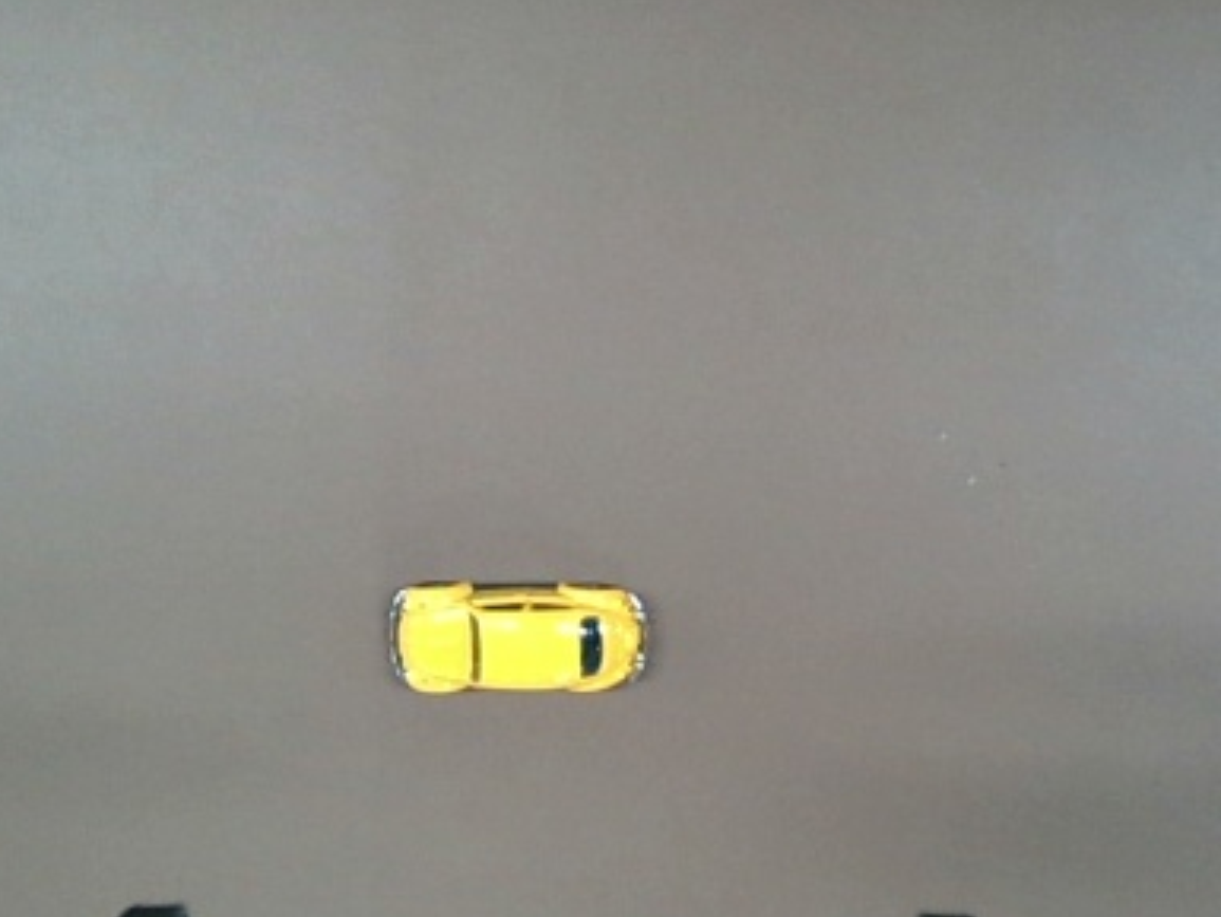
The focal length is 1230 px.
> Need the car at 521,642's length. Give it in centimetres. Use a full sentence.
Lengthwise, the car at 521,642 comes in at around 11.1 centimetres.
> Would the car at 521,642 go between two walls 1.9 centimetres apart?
Nope
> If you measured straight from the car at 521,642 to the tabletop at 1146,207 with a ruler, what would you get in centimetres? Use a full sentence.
Going straight from the car at 521,642 to the tabletop at 1146,207 covers 32.7 centimetres.
